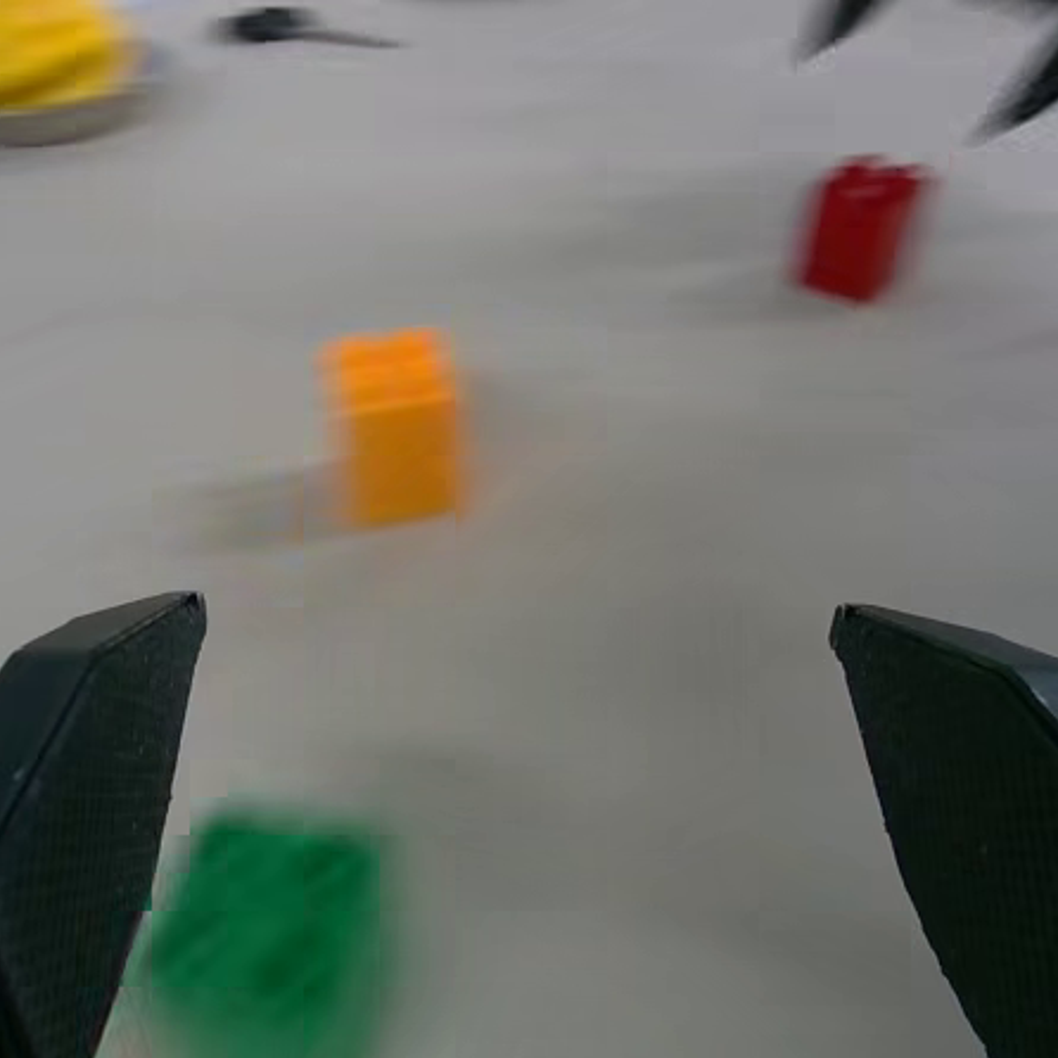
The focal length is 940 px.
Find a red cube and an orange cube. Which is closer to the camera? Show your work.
Red cube: pixel (864, 202), depth ≈ 33.2 cm
Orange cube: pixel (394, 392), depth ≈ 24.1 cm
Comparison: 24.1 < 33.2
Closer to the camera: orange cube
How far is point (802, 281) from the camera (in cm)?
35.8
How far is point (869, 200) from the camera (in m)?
0.33
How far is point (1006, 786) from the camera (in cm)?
7.2
